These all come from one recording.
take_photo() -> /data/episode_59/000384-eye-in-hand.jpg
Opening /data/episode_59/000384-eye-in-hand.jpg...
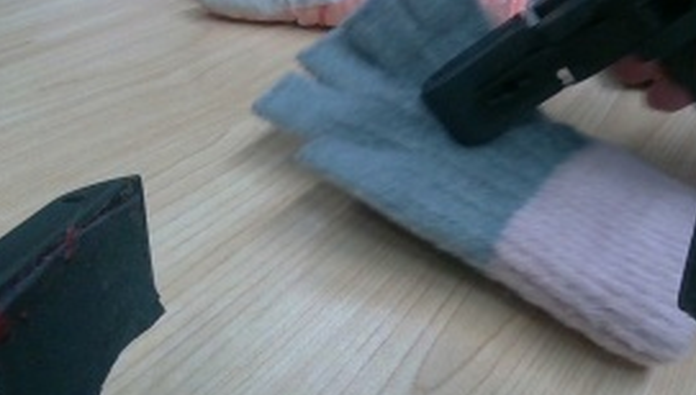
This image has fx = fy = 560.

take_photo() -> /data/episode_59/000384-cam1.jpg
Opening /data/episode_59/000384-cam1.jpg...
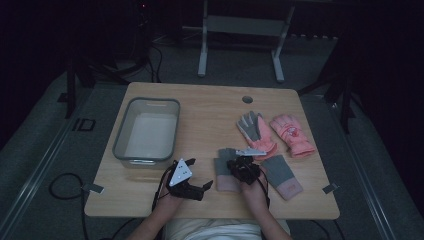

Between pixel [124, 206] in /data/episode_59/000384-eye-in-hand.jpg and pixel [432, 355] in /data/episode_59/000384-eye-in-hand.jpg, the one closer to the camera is pixel [124, 206] in /data/episode_59/000384-eye-in-hand.jpg.
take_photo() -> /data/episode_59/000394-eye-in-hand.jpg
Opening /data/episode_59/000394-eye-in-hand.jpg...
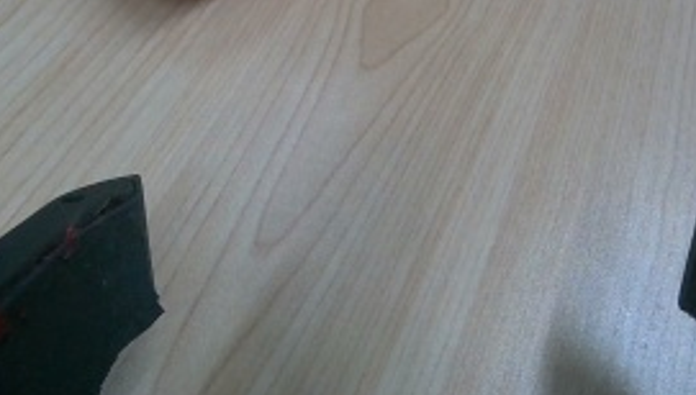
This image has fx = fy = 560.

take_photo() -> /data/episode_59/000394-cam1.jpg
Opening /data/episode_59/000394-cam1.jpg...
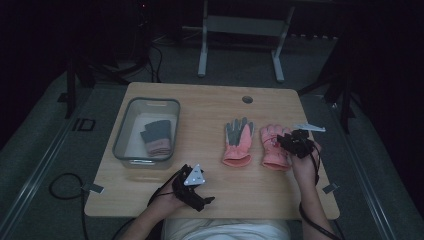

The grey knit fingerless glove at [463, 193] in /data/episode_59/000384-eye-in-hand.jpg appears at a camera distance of 168 mm.
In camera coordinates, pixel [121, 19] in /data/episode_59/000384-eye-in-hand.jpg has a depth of 329 mm.
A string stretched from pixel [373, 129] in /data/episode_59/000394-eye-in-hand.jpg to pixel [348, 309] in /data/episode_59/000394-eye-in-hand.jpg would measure 47 mm.
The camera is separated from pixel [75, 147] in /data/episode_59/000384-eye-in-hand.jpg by 224 mm.
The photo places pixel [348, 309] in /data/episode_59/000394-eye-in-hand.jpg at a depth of 115 mm.
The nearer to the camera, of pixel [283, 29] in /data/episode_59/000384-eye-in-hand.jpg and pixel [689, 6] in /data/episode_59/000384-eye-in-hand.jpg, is pixel [689, 6] in /data/episode_59/000384-eye-in-hand.jpg.
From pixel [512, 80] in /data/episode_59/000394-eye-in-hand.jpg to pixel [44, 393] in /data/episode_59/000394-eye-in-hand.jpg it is 124 mm.
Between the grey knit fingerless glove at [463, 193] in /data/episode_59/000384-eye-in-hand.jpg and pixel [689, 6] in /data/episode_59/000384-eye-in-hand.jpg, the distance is 75 mm.
